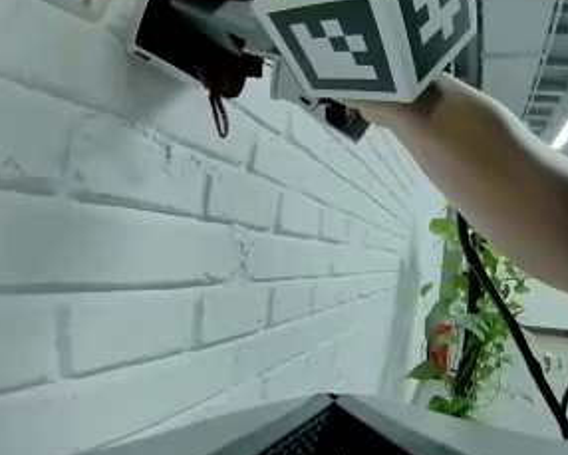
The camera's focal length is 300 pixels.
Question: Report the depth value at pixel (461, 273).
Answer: 124.2 cm

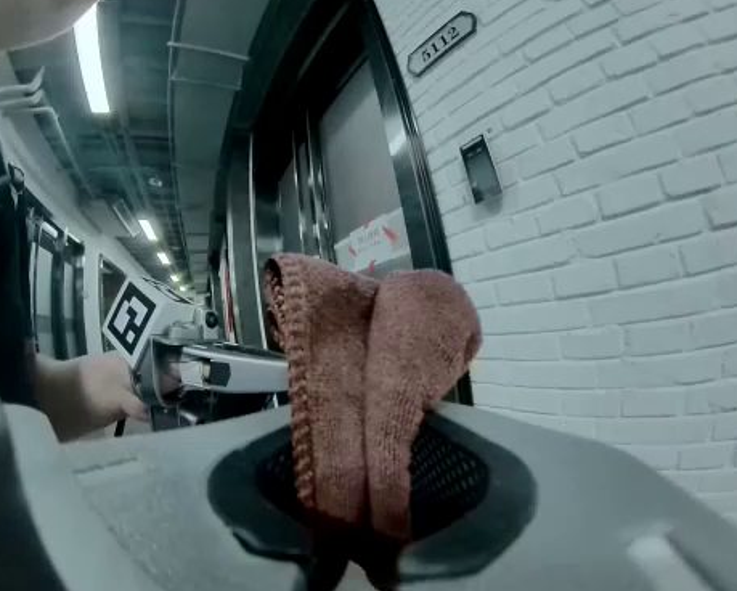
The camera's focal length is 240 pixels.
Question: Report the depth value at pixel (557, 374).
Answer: 42.2 cm

